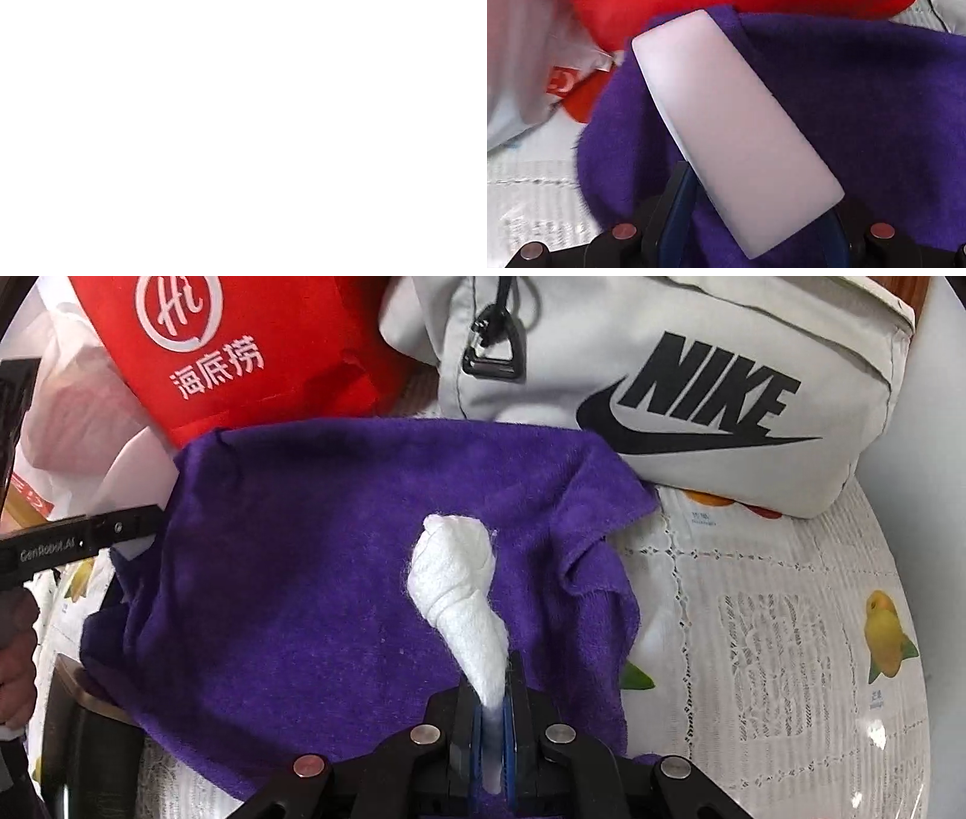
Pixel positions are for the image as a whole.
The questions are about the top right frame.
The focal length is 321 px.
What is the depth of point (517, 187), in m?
0.148
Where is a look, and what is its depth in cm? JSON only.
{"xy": [730, 128], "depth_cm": 8.8}
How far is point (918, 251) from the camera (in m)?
0.064
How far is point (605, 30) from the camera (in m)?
0.178
